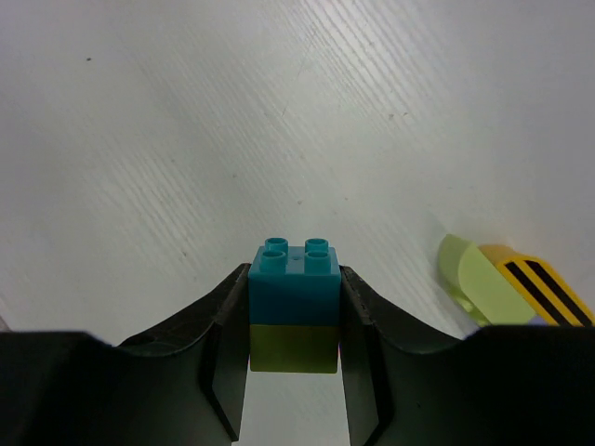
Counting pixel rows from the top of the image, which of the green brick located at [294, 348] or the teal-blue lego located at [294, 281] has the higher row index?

The green brick.

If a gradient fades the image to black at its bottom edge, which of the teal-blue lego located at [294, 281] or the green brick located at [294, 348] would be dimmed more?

The green brick.

